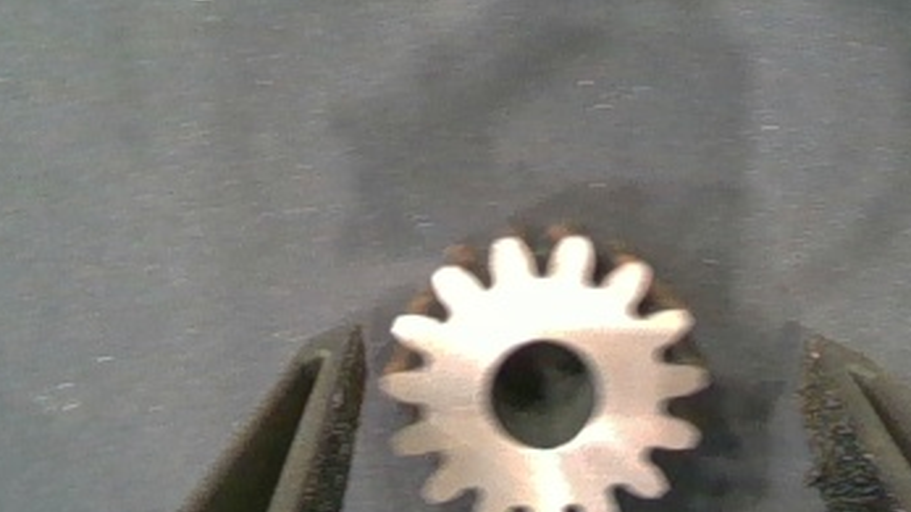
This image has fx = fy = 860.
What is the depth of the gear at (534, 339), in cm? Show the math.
Physical span ~ 3.7 cm
Endpoints: (511, 237), (573, 508)
Span in the image = sqrt((573 - 511)**2 + (508 - 237)**2) = 278 px
Distance = focal length * physical span / span in the image = 860 * 3.7 / 278 = 11.4 cm
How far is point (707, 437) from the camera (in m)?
0.139
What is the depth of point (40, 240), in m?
0.129
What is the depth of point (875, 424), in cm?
10.2
